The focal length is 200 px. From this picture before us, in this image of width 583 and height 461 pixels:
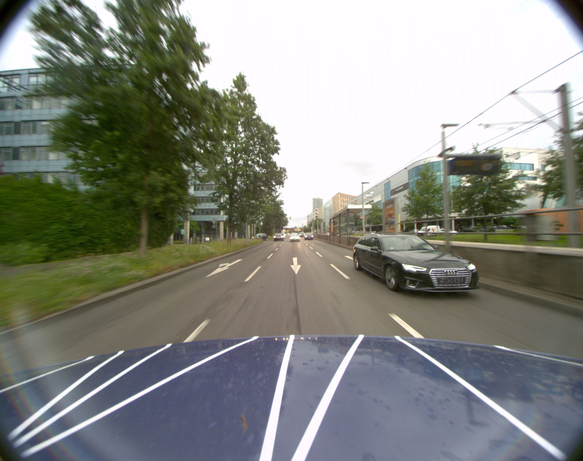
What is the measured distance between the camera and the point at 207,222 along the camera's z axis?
61.7 meters

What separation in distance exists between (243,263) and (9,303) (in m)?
7.98

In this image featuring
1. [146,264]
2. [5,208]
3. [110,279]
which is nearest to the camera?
[110,279]

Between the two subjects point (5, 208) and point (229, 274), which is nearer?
point (229, 274)

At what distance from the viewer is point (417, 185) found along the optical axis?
39311 mm

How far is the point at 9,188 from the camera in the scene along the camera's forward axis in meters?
10.5

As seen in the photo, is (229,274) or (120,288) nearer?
(120,288)

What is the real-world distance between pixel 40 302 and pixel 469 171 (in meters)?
12.3

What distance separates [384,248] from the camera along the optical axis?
310 inches

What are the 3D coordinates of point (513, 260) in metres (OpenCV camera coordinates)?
(5.36, 0.66, 4.97)

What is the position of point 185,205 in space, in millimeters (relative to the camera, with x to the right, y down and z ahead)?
(-4948, -1237, 9420)

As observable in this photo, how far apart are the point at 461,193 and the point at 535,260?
2949 centimetres

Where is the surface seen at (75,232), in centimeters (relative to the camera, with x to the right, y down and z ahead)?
(-1266, -3, 1194)

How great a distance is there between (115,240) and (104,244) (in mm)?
779

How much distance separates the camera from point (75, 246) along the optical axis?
11898 millimetres

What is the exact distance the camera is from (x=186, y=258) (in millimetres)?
10946

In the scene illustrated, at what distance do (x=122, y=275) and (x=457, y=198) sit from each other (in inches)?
1436

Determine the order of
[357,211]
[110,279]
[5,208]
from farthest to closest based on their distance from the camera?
1. [357,211]
2. [5,208]
3. [110,279]

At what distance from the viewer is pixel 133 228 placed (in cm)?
1533

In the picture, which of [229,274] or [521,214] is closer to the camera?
[229,274]

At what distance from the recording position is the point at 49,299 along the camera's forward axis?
4.90 meters

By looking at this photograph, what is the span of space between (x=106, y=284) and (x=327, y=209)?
30020 mm

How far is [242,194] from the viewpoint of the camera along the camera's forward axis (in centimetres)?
1971
